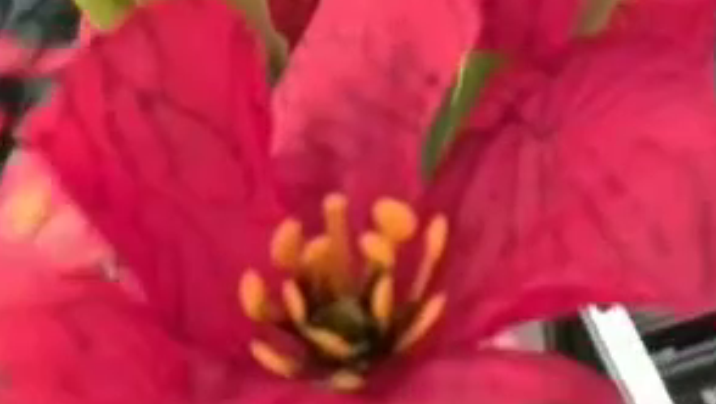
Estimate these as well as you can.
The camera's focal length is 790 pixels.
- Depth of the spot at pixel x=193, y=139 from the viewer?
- 2.8 in
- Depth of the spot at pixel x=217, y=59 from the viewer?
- 2.8 in
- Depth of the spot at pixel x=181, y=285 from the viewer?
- 2.7 in
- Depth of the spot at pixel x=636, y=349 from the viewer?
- 18.4 in
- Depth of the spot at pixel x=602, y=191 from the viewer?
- 2.8 in
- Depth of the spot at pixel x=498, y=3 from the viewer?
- 3.0 in
